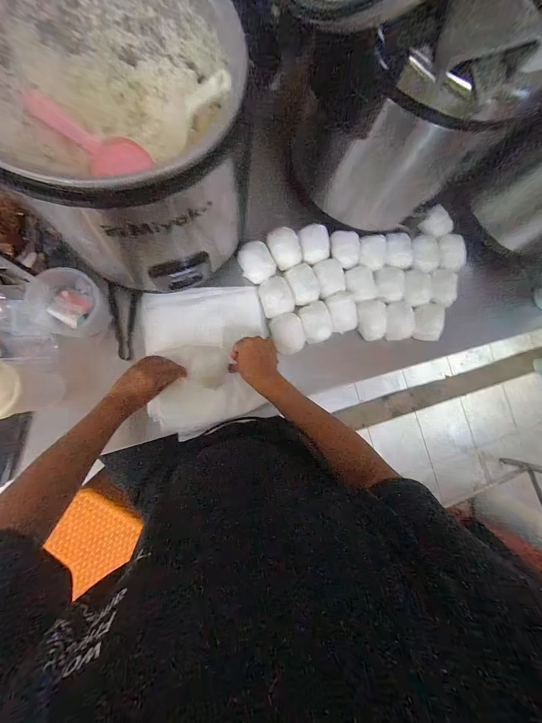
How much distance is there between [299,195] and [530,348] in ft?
5.84

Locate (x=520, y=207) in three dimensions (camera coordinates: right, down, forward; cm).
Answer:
(63.0, -39.0, 69.2)

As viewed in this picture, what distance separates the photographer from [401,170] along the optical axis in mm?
554

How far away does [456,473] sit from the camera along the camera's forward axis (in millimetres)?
1461

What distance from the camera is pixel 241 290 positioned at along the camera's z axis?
2.057ft

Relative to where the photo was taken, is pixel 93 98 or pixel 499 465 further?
pixel 499 465

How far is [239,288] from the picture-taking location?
62.8 centimetres

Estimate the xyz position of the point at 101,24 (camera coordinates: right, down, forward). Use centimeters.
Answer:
(-25.0, -49.5, 40.2)

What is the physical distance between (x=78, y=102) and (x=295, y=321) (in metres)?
0.52

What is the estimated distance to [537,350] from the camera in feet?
5.24

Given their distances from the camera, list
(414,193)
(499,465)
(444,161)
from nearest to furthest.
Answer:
(444,161), (414,193), (499,465)

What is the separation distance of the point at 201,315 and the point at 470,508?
1651 mm

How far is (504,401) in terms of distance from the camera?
1.50 m

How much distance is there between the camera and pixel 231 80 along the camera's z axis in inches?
12.70

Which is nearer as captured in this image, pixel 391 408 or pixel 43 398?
pixel 43 398

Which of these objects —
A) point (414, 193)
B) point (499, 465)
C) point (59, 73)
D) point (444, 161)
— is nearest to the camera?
point (59, 73)

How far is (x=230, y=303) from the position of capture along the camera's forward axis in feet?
2.05

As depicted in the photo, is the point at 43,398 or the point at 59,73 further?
the point at 43,398

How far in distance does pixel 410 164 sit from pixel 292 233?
0.26 meters

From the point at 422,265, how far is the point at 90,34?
734mm

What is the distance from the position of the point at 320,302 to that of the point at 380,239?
0.22m

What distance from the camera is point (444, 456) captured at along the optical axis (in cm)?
148.0

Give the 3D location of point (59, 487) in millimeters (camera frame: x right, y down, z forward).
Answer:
(-301, 179, 391)
